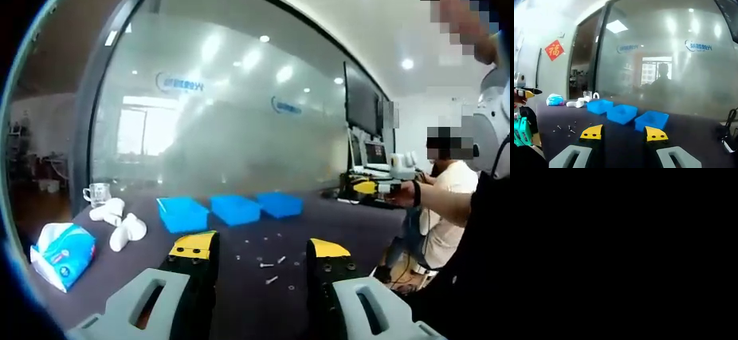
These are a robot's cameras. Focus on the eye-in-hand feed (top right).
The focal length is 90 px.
camera range to the loose hardware at (568,127):
278 mm
estimated 3D distance, the loose hardware at (568,127) to pixel (690,96):
747 mm
range to pixel (641,132):
329 mm
larger camera distance pixel (579,16) or pixel (690,96):
pixel (579,16)
distance between pixel (629,22) and pixel (696,83):
867 mm
front-most of pixel (696,83), pixel (629,22):
pixel (696,83)
pixel (579,16)–pixel (665,66) distance:
2136 mm
direct distance pixel (641,132)–pixel (564,88):
1749 mm
